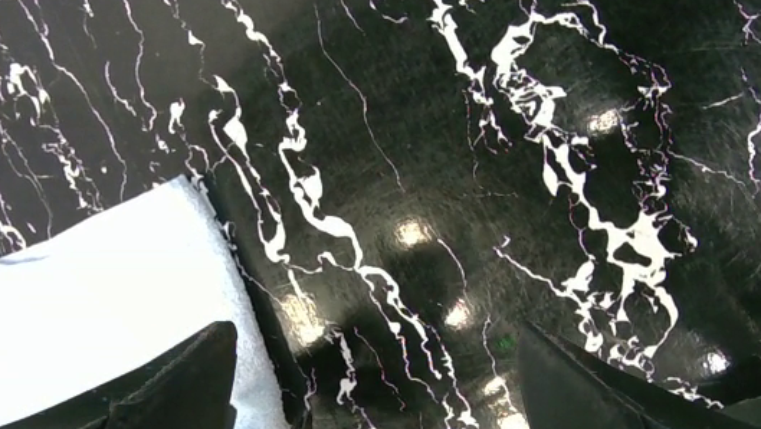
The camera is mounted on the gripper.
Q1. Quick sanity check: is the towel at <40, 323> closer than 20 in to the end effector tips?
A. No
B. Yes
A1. B.

